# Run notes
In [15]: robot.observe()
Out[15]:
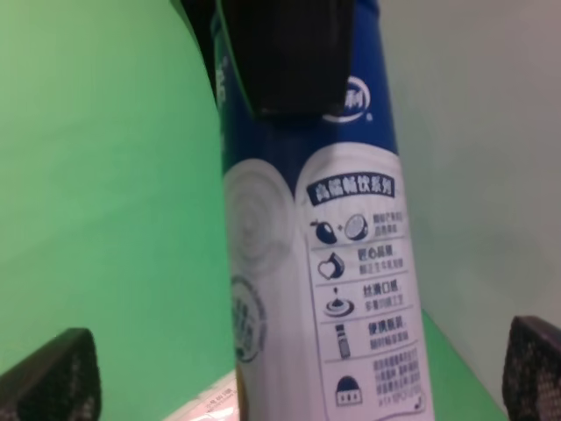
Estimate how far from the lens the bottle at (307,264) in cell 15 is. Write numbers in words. Five inches.
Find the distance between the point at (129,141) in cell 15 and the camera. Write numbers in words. Nineteen inches.
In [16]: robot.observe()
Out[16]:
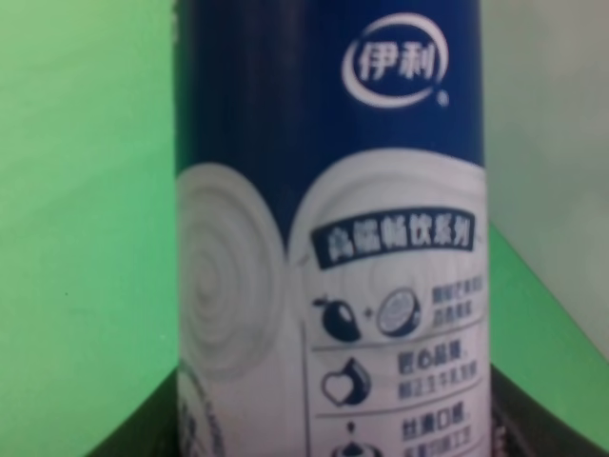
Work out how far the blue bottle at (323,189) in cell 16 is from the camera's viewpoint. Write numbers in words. Three inches.
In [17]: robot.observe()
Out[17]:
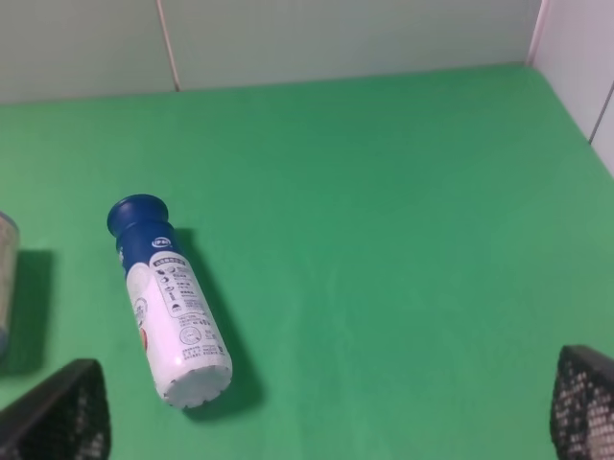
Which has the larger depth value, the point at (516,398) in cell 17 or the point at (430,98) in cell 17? The point at (430,98) in cell 17.
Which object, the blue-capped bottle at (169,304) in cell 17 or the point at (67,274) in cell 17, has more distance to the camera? The point at (67,274) in cell 17.
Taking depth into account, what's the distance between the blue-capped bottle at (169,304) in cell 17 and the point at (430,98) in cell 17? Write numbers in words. Fifteen inches.
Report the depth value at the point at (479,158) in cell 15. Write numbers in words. Eighteen inches.
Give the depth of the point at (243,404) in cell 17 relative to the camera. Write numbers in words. Fifteen inches.
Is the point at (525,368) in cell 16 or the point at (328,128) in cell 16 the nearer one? The point at (328,128) in cell 16.
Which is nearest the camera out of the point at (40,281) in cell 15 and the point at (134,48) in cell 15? The point at (40,281) in cell 15.
